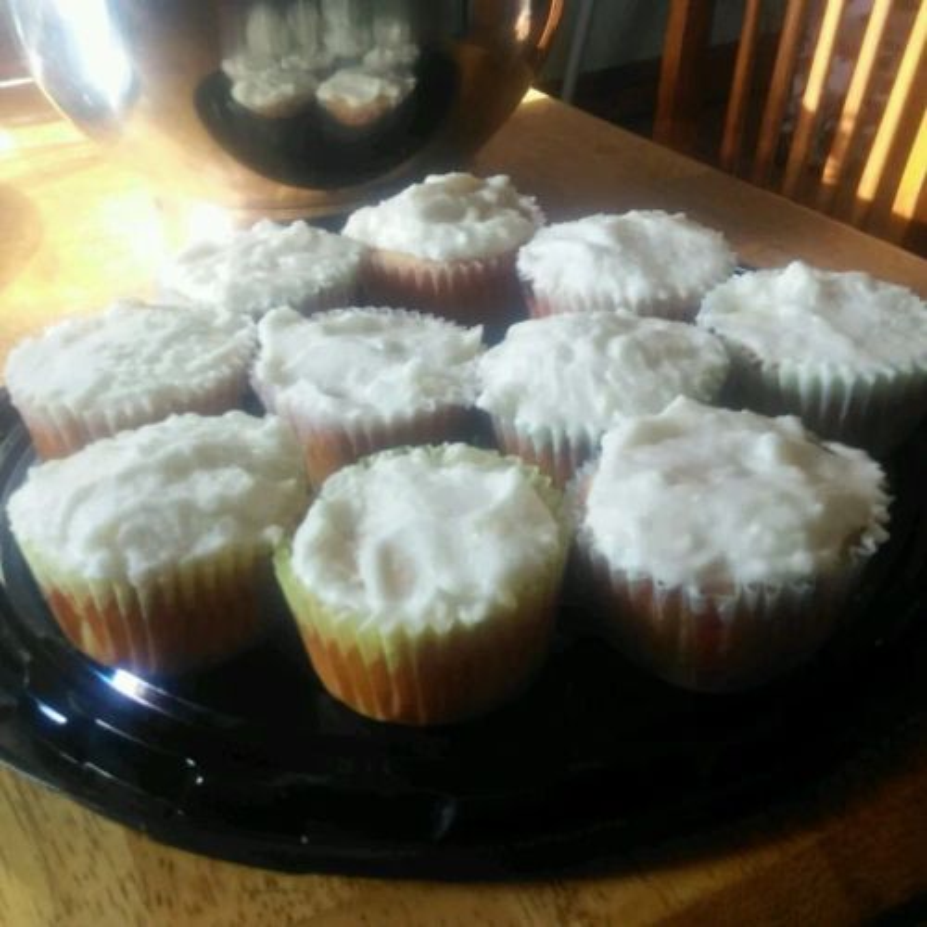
camera range to the paper cupcake liner near 709,618 - 39.9 centimeters
true width of the cupcake near 723,540 - 7.1 centimeters
lens-to-cupcake near 723,540 distance - 40.3 centimeters
